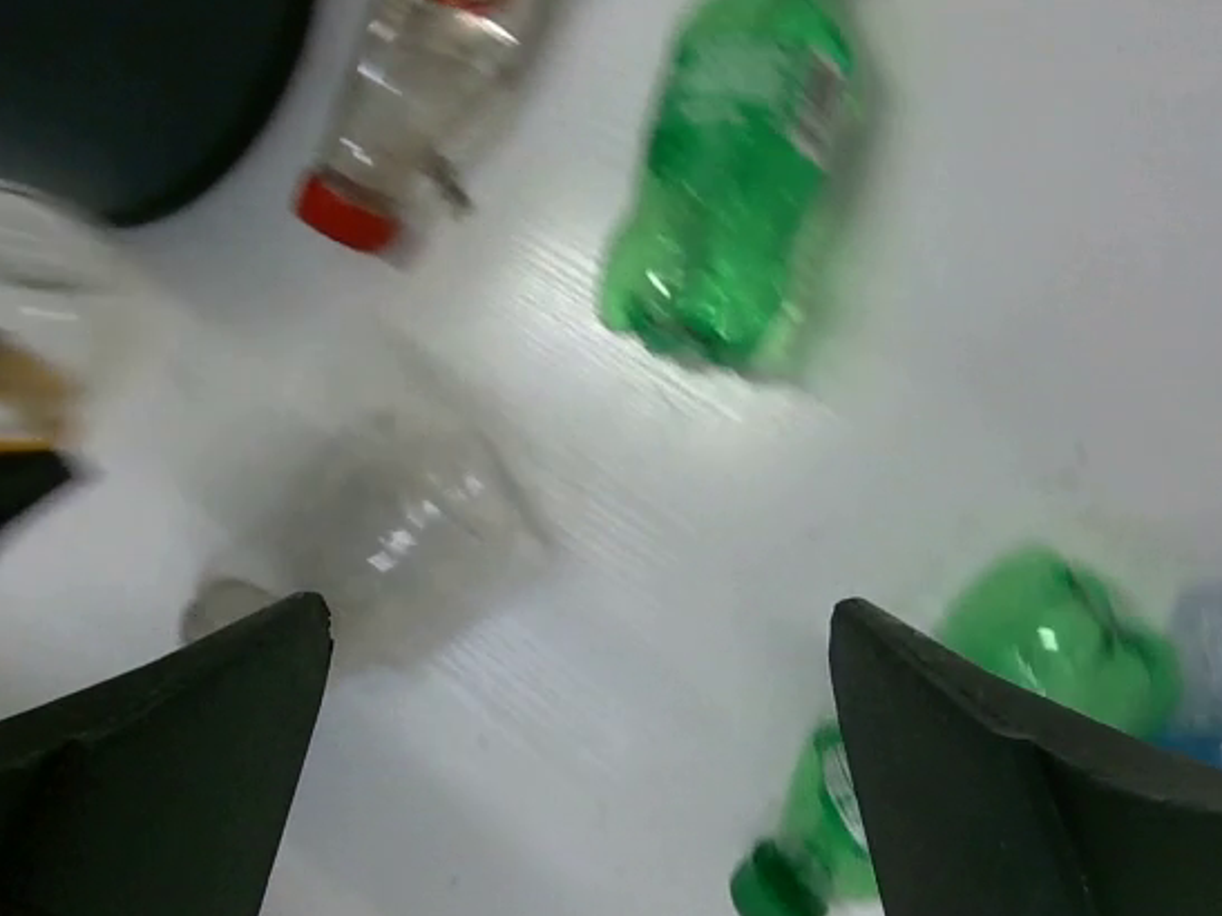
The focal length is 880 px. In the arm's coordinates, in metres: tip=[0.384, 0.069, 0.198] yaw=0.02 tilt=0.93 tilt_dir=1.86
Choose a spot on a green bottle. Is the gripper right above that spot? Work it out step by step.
Green bottle: pixel (707, 280)
Where the gripper would land: (766, 561)
Error right in the picture ≈ -0.009 m
Error up in the picture ≈ 0.090 m
Picture right, in the arm's axes = (cos(yaw), sin(yaw)) = (cos(0.02), sin(0.02)) = (1.000, 0.020)
Picture up, in the arm's axes = (-sin(yaw), cos(yaw)) = (-0.020, 1.000)
Move = error right * picture right + error up * picture up = -0.009 * (1.000, 0.020) + 0.090 * (-0.020, 1.000) = (-0.011, 0.090) m
Target = tip + move = (0.384, 0.069) + (-0.011, 0.090) = (0.373, 0.159) m
Length of the move = sqrt((-0.011)^2 + 0.090^2) = 0.091 m
Lined up (within 0.02 m)? 0.091 >= 0.02, so no
